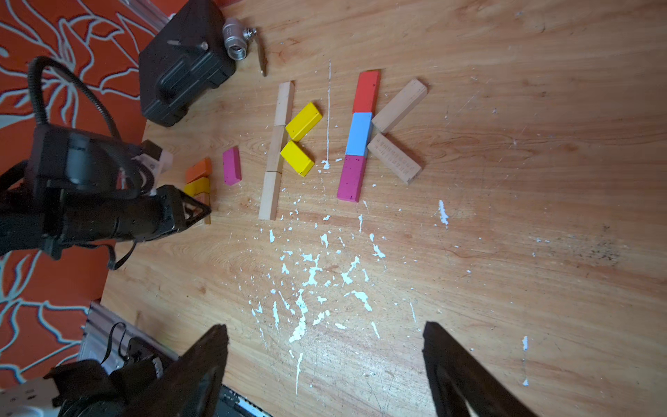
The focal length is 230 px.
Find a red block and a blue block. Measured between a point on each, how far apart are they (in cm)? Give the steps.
Red block: pixel (369, 79), depth ~ 34.4 cm
Blue block: pixel (360, 129), depth ~ 33.6 cm
Gap in the image plane ~ 7.3 cm
Depth gap = 34.4 - 33.6 = 0.8 cm
Distance = sqrt(gap in the image plane**2 + depth gap**2) = sqrt(7.3**2 + 0.8**2) = 7.3 cm
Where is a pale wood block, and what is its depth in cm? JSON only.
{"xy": [408, 97], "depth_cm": 31.4}
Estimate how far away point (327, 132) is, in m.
0.38
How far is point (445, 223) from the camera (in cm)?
28.1
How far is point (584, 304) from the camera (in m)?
0.22
